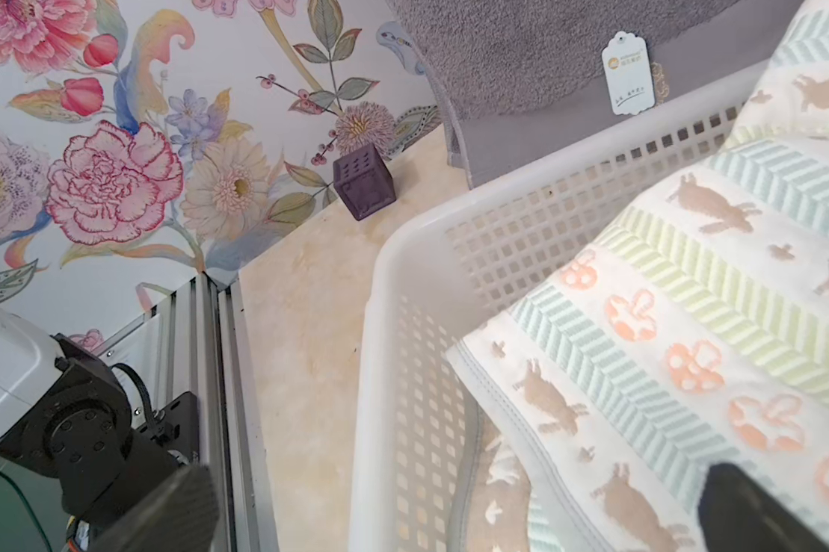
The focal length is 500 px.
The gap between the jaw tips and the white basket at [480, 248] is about twenty-seven centimetres.
